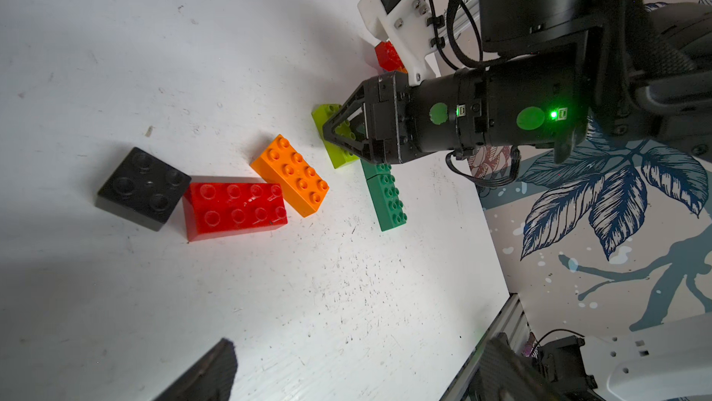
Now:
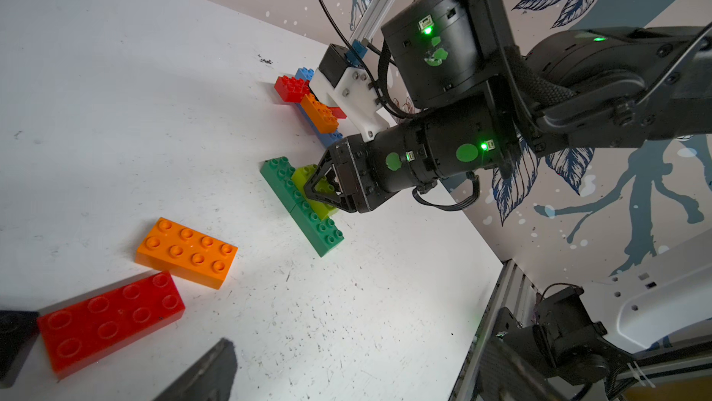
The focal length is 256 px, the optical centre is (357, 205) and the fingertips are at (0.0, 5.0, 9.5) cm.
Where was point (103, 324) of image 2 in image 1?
[235, 209]
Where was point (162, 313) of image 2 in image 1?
[274, 219]
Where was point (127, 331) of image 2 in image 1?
[250, 223]
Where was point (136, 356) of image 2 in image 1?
[241, 247]
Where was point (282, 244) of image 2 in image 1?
[353, 199]
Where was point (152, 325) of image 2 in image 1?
[265, 226]
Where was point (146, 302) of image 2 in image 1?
[265, 205]
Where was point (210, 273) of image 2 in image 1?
[308, 201]
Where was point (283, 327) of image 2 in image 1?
[343, 271]
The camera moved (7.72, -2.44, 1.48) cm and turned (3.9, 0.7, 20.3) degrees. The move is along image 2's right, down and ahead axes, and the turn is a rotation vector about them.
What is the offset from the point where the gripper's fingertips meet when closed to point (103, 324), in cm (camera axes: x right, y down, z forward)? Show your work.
In image 1: (235, 209)
Lens distortion: small
Corrected for the turn = (235, 209) rotated by (-3.9, -0.7, -20.3) degrees = (242, 270)
Shift in x = 242 - 103 = 139 px
Pixels from centre = 242 - 357 = -115 px
Depth = (focal length × move right - pixels from centre × move ahead) / shift = (256 × 7.72 - (-115) × 1.48) / 139 = (1976.32 - (-170.2)) / 139 = 2146.52 / 139 = 15.4 cm
Right of the camera ≈ -15.3 cm
Down from the camera ≈ 6.8 cm
Offset = (right, down, depth) - fingertips = (-15.3, 6.8, 15.4) - (0.0, 5.0, 9.5) = (-15.3, 1.8, 5.9) cm
Would the fingertips close on that exact spot? no
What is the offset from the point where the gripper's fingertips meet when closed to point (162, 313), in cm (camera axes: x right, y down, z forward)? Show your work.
In image 1: (274, 219)
Lens distortion: small
Corrected for the turn = (274, 219) rotated by (-3.9, -0.7, -20.3) degrees = (283, 265)
Shift in x = 283 - 162 = 121 px
Pixels from centre = 283 - 357 = -74 px
Depth = (focal length × move right - pixels from centre × move ahead) / shift = (256 × 7.72 - (-74) × 1.48) / 121 = (1976.32 - (-109.52)) / 121 = 2085.84 / 121 = 17.2 cm
Right of the camera ≈ -13.1 cm
Down from the camera ≈ 6.8 cm
Offset = (right, down, depth) - fingertips = (-13.1, 6.8, 17.2) - (0.0, 5.0, 9.5) = (-13.1, 1.8, 7.7) cm
Would the fingertips close on that exact spot? no
